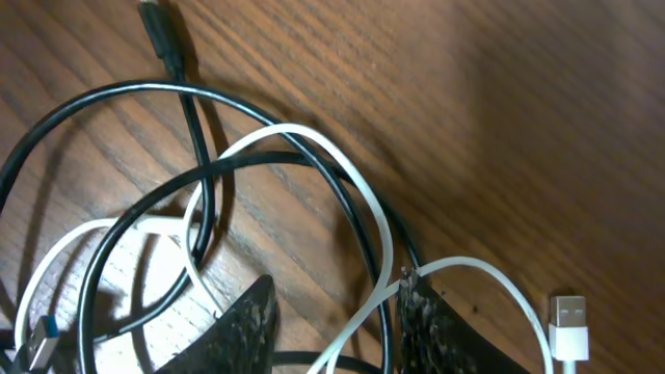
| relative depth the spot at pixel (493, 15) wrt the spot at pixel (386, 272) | 0.9 inches |
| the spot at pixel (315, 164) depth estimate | 5.0 inches |
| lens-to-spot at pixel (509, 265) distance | 5.6 inches |
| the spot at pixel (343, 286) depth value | 5.5 inches |
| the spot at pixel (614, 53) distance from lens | 5.7 inches |
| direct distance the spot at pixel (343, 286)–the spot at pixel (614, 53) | 6.0 inches |
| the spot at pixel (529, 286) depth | 5.7 inches |
